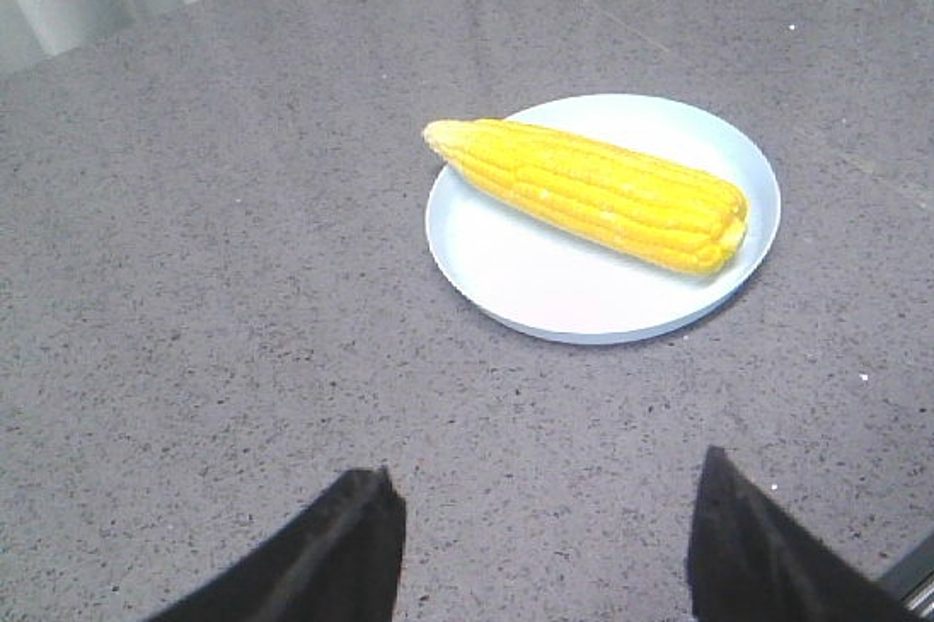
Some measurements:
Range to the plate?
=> 0.420 m.
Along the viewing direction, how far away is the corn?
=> 0.395 m.
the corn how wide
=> 0.046 m.
